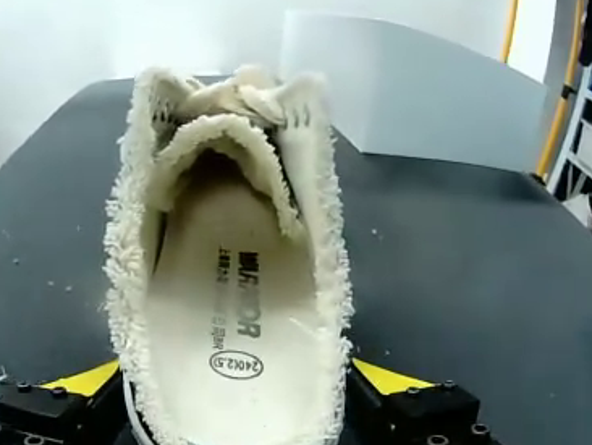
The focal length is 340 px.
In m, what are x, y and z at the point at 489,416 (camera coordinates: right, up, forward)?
(0.096, -0.087, 0.123)

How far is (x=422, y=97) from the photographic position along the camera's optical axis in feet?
1.066

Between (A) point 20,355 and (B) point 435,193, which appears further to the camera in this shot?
(B) point 435,193

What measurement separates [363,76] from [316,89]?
9.15 inches

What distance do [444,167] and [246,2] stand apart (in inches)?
48.52

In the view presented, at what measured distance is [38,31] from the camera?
3.208 feet

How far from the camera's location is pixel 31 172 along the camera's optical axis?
236mm

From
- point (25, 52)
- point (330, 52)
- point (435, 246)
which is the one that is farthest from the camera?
point (25, 52)

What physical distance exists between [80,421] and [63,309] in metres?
0.095

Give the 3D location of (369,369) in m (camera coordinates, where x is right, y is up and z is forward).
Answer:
(0.026, -0.047, 0.103)

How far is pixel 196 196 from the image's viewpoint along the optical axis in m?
0.142

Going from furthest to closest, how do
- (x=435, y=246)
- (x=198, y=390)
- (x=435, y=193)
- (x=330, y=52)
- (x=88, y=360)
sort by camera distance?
1. (x=330, y=52)
2. (x=435, y=193)
3. (x=435, y=246)
4. (x=88, y=360)
5. (x=198, y=390)

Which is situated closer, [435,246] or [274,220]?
[274,220]

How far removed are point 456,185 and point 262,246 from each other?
270 millimetres

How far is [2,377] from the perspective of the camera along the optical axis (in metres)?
0.093

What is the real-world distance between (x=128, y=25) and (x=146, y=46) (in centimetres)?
12.6

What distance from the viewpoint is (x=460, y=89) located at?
0.327 m

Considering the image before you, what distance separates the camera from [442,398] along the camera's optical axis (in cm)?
7.4

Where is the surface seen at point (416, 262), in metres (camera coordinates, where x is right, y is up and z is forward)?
(0.078, -0.025, 0.210)

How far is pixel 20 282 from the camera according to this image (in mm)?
139

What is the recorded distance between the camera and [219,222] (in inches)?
5.47

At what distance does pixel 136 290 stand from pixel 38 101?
1641 millimetres
